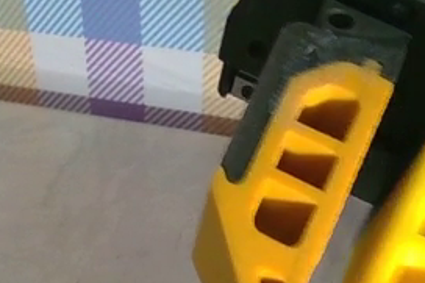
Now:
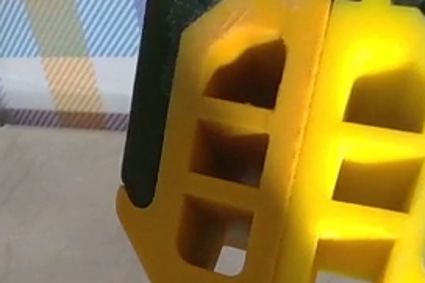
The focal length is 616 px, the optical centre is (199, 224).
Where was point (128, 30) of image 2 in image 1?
[70, 10]
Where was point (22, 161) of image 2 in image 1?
out of view
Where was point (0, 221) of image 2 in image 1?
out of view
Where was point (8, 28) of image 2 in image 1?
out of view
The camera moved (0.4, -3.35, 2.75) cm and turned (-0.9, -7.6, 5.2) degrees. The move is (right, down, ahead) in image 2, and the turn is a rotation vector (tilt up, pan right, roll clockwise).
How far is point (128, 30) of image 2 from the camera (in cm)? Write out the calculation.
Match in image 1: (70, 10)
Lens distortion: small
With the camera's turn undone = (70, 10) rotated by (0.9, 7.6, -5.2) degrees = (134, 12)
Disparity in y = 12 - 30 = -18 px
Pixels from centre = 12 - 224 = -212 px
Depth = (focal length · move down - pixels from centre · move ahead) / disparity = (616 · (-3.35) - (-212) · 2.75) / (-18) = (-2063.6 - (-583)) / (-18) = -1480.6 / (-18) = 82.3 cm
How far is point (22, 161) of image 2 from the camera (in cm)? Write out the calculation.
Match in image 1: out of view, so can't triangulate
Estimated depth ≈ 80.9 cm
